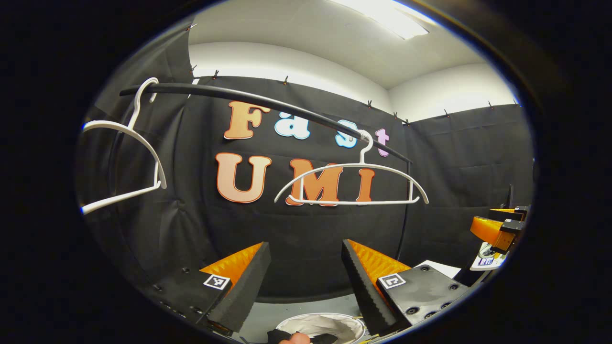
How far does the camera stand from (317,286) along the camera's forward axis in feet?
2.893

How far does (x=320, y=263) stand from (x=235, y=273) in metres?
1.027

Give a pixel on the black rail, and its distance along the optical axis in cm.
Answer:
[267,102], 19.7 cm

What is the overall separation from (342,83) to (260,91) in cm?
105.7

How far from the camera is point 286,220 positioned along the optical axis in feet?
2.793

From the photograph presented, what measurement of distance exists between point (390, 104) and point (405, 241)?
199.2cm

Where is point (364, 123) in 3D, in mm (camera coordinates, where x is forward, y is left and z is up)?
(1049, -448, 438)

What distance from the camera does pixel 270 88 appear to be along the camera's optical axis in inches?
35.50

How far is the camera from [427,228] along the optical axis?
2.781ft

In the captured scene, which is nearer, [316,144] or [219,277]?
[219,277]

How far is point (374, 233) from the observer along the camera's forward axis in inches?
36.43

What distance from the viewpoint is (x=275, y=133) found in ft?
2.841

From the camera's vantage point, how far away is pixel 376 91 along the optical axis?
1665 millimetres

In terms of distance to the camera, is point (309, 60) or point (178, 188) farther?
point (309, 60)

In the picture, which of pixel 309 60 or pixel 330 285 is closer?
pixel 330 285

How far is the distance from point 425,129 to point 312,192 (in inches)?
42.24

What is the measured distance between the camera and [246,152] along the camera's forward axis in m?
0.814

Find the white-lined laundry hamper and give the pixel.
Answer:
(322, 324)

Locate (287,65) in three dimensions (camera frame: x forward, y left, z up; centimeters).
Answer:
(119.8, 19.0, 128.4)
